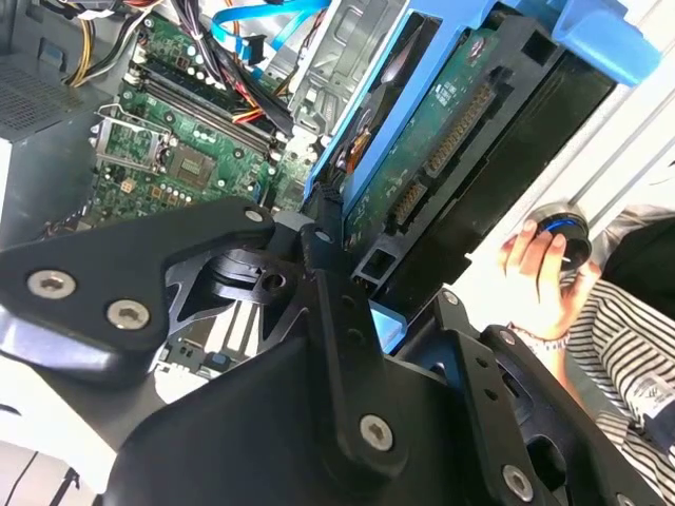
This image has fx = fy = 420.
- foreground pick, pixel <259, 112> vs pixel <614, 197>: pixel <259, 112>
- distance camera to pixel <283, 295>: 10.8 centimeters
- pixel <500, 332> depth estimate: 12.0 centimeters
- nearer to lens (pixel <620, 188> / pixel <388, 458>): pixel <388, 458>
- measured depth of pixel <501, 275>: 50.8 centimeters
- range pixel <283, 295> to pixel <259, 112>: 28.1 centimeters
